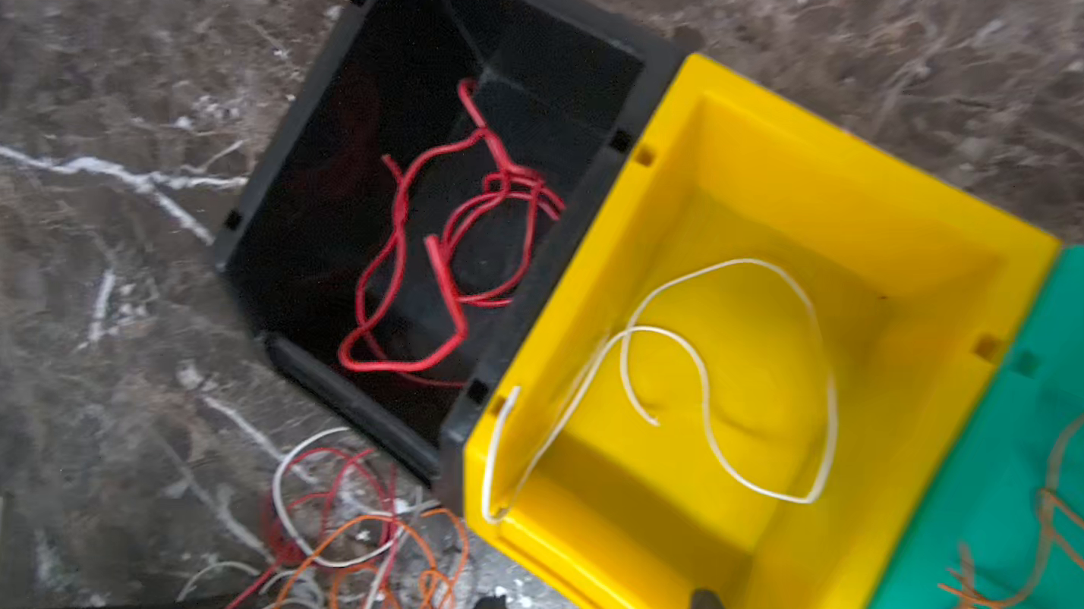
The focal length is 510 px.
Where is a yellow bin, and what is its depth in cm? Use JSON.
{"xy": [630, 522], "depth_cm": 22.5}
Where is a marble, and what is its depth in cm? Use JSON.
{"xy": [1065, 39], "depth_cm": 21.8}
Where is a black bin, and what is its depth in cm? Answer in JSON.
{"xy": [448, 17], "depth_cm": 21.6}
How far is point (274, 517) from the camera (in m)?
0.26
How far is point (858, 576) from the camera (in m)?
0.14
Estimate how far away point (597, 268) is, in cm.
16.2
